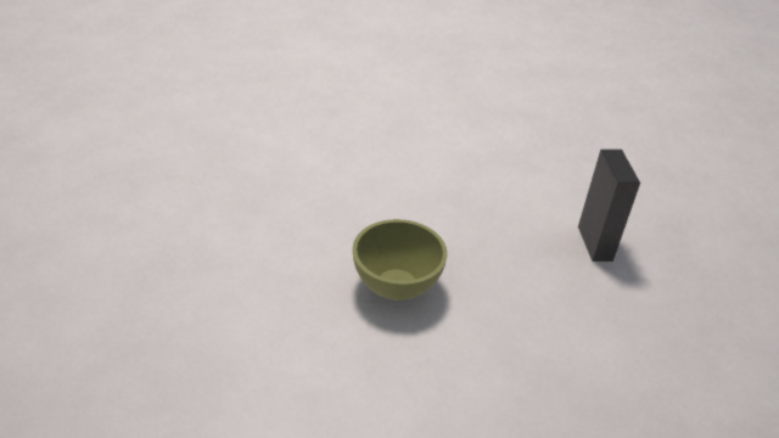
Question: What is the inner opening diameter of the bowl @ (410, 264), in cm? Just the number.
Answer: 8.0

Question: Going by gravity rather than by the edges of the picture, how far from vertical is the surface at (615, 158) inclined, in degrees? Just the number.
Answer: 89

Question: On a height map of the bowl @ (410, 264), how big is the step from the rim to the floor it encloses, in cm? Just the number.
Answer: 4.3

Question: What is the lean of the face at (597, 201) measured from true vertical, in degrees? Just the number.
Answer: 0

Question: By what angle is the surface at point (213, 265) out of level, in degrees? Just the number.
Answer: 0

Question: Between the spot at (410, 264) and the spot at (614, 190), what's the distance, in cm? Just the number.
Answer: 20.6

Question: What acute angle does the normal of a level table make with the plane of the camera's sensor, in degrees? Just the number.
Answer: 40

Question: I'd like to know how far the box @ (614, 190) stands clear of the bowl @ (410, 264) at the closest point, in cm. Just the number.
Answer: 16.1

